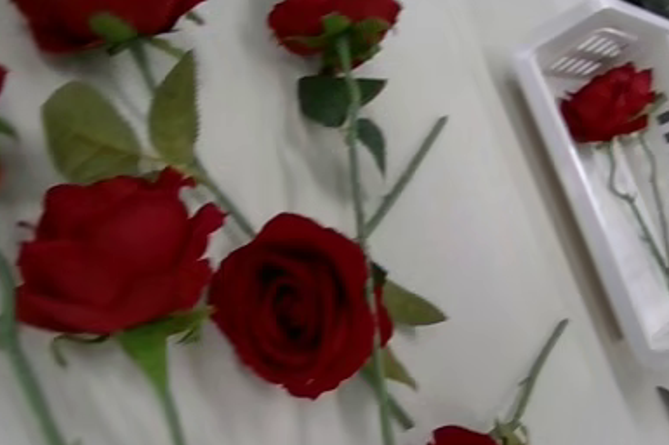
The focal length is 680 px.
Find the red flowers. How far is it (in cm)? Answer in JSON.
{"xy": [301, 301], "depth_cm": 33.7}
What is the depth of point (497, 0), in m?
0.782
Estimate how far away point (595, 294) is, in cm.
70.0
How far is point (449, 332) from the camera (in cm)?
49.8
